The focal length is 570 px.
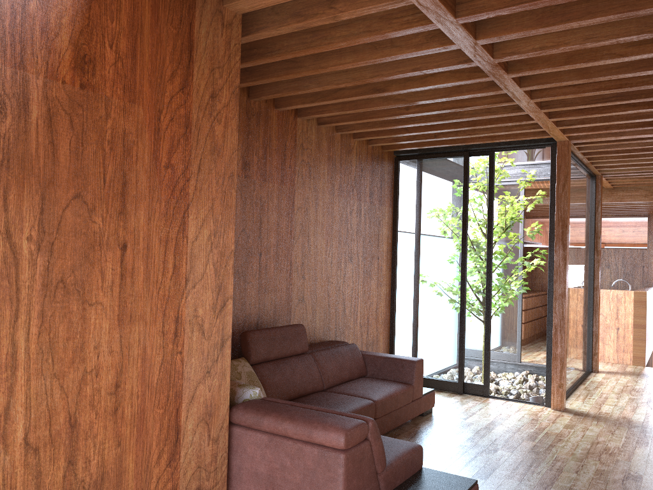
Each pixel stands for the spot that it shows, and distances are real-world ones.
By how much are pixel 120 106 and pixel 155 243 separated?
0.51m

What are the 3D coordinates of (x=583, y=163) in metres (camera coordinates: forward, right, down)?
(5.84, 2.56, -0.88)

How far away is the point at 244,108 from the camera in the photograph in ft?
12.4

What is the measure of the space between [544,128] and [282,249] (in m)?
2.24

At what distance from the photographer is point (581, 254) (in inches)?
234

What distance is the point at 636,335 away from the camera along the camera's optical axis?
7093 mm

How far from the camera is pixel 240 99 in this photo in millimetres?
3751

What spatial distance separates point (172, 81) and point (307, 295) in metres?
2.51

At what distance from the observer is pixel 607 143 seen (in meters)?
4.87

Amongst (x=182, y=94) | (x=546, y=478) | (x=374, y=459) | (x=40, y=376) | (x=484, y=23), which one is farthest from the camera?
(x=546, y=478)

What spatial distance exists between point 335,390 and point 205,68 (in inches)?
96.1

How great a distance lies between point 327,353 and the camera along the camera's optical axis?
4.17m

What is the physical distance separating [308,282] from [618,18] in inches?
110

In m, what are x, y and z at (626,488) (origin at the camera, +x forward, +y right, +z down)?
(3.15, 1.62, 1.34)

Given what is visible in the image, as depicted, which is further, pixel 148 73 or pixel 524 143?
pixel 524 143

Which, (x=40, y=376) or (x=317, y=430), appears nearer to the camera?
(x=40, y=376)

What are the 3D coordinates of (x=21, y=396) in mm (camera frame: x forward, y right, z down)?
(1701, -946, 446)

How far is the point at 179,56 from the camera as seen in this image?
2204 millimetres

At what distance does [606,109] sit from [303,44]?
2288 millimetres

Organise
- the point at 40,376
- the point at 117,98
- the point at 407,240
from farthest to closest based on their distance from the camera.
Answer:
the point at 407,240 > the point at 117,98 > the point at 40,376

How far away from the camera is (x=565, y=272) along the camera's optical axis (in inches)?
189

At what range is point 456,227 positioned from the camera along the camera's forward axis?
5360mm

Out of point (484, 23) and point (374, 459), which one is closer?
point (374, 459)
